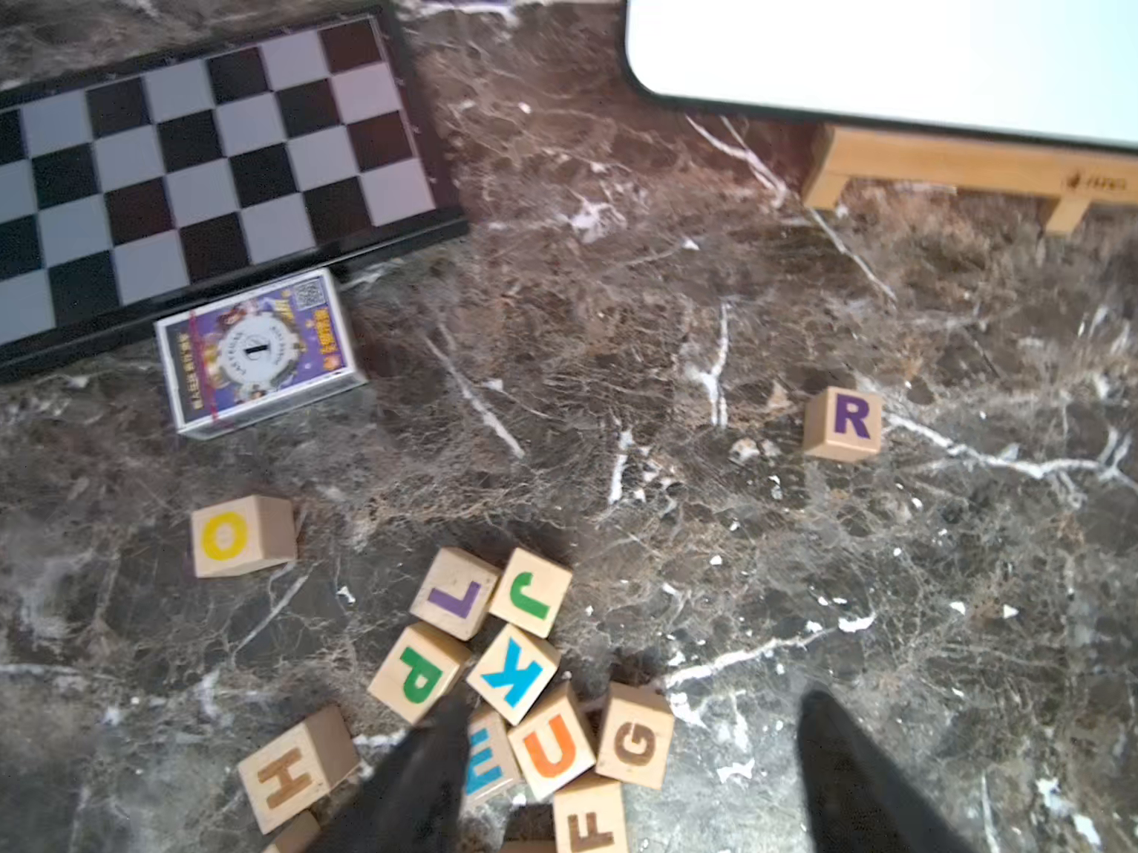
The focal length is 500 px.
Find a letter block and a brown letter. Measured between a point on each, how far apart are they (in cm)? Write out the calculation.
Letter block: at (308, 759), depth: about 21.1 cm
Brown letter: at (635, 756), depth: about 21.8 cm
Gap in the image plane: about 13.8 cm
Depth gap = 21.8 - 21.1 = 0.7 cm
Total distance = sqrt(gap in the image plane^2 + depth gap^2) = sqrt(13.8^2 + 0.7^2) = 13.8 cm
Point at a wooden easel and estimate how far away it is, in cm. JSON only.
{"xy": [1076, 177], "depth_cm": 26.7}
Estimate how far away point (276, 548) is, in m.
0.241
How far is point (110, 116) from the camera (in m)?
0.270
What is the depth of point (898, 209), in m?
0.319
